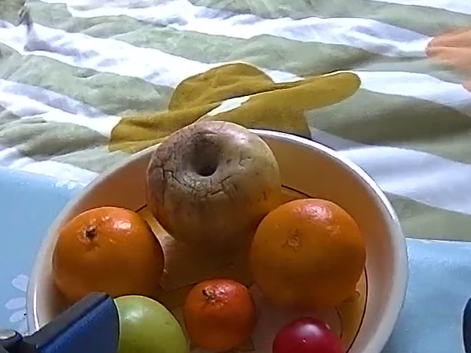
A curtain is lowered over the photo from its top edge. Which of the brown wrinkly fruit @ (213, 181) or the red fruit @ (307, 348) gets covered first?
Answer:
the brown wrinkly fruit
If the red fruit @ (307, 348) and the brown wrinkly fruit @ (213, 181) were both pushed rightward across the camera's view, which of the red fruit @ (307, 348) or the brown wrinkly fruit @ (213, 181) would be in the lead?
Answer:
the red fruit
To reach the small tangerine @ (218, 313) starting at the green apple, which would be the wrong way to move in the image, right or left?
Answer:
left
Swiping on a touchscreen showing this image from the green apple straight over to the small tangerine @ (218, 313), would the swipe go right or left?
Answer:
right
If this photo were flipped vertically, which side would the bowl @ (387, 220) be on, right or left?
Answer:
right
One statement says the red fruit @ (307, 348) is right of the image centre; another says it is left. Which should be accepted, the first or the second?
Answer:
the first
